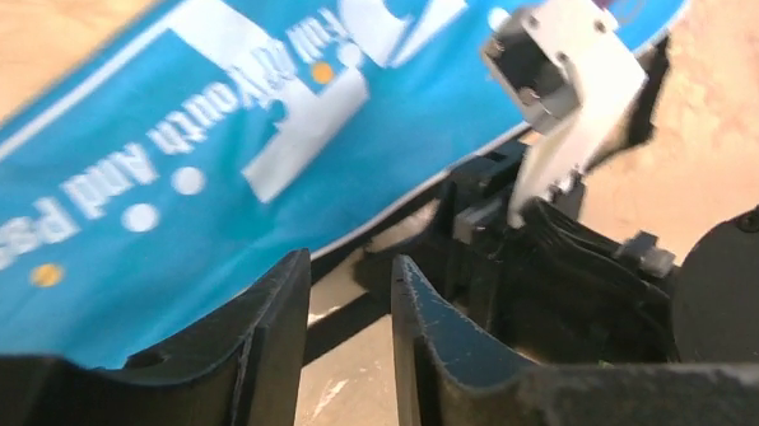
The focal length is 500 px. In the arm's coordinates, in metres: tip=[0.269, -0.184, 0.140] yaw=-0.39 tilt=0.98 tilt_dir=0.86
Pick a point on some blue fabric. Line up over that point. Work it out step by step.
Blue fabric: pixel (308, 80)
Spot straight below the gripper: (261, 241)
Gap right in the image ≈ 0.023 m
Gap up in the image ≈ 0.084 m
Image right, in the arm's axes = (cos(yaw), sin(yaw)) = (cos(-0.39), sin(-0.39)) = (0.925, -0.380)
Image up, in the arm's axes = (-sin(yaw), cos(yaw)) = (0.380, 0.925)
Move = gap right · image right + gap up · image up = 0.023 · (0.925, -0.380) + 0.084 · (0.380, 0.925) = (0.053, 0.069) m
Goal = tip + move = (0.269, -0.184) + (0.053, 0.069) = (0.322, -0.115) m
Length of the move = √(0.053² + 0.069²) = 0.087 m
Lined up before moving (within 0.02 m)? 0.087 ≥ 0.02, so no
